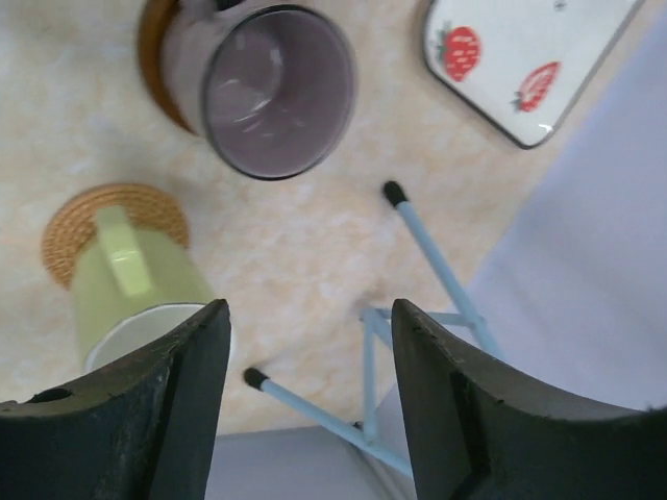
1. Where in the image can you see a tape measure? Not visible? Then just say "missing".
missing
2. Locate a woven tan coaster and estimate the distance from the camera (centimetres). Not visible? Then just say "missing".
(73, 234), 30.1 centimetres
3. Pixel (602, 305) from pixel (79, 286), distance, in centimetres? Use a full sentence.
The real-world distance between pixel (602, 305) and pixel (79, 286) is approximately 57.1 centimetres.
